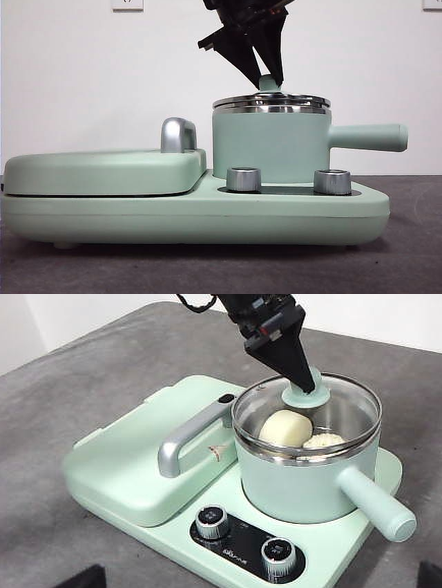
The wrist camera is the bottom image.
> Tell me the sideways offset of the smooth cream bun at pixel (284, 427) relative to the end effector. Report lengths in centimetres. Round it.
right by 3
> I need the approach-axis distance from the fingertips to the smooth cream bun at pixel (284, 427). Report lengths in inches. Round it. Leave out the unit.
15
